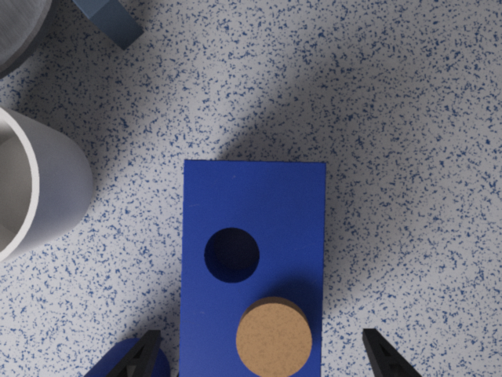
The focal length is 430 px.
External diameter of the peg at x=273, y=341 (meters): 0.03
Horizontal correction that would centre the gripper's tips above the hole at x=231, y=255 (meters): 0.03
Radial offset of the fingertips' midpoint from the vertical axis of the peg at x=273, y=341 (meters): 0.01
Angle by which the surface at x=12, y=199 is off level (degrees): 0
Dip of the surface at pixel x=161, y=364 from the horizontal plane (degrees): 90
